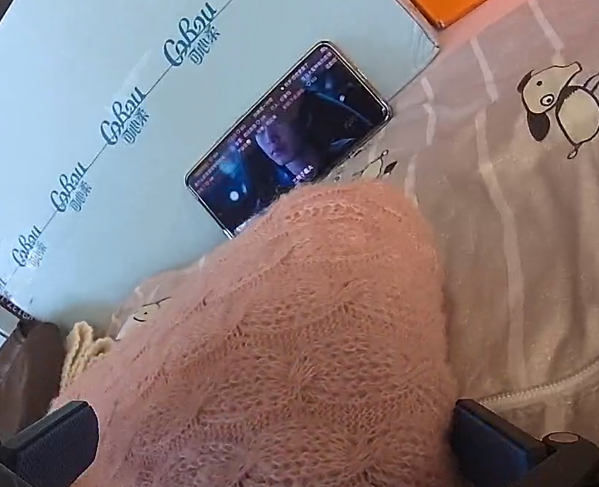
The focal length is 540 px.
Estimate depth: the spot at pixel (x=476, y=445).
~11.2 cm.

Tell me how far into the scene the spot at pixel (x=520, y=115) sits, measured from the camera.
~22.0 cm.

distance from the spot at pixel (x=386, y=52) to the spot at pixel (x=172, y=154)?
~18.8 cm.

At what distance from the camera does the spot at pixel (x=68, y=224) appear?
~48.0 cm.

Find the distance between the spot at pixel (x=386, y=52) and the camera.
~38.5 cm.

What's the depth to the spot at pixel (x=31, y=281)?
~53.6 cm.

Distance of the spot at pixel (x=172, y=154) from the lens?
~43.3 cm.

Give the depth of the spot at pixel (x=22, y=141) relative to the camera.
~43.5 cm.

